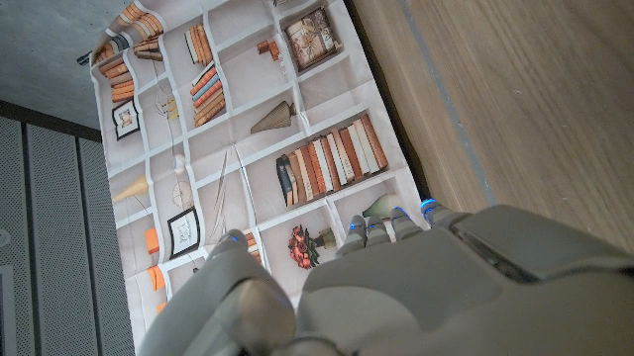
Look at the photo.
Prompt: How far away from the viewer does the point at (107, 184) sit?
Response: Close to 126.4 centimetres.

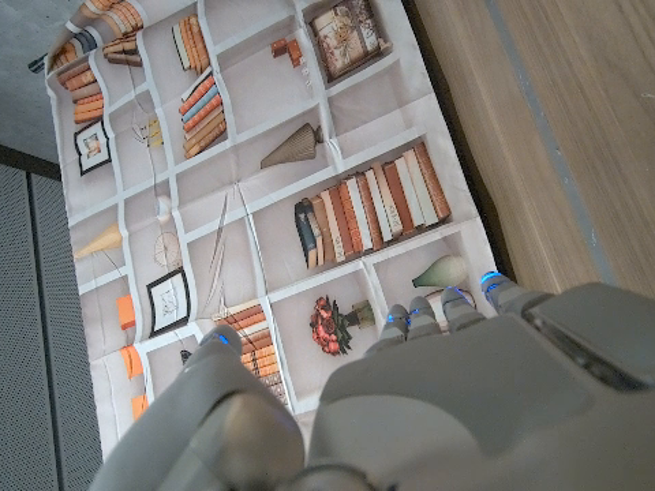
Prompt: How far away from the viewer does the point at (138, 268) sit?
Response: Close to 65.6 centimetres.

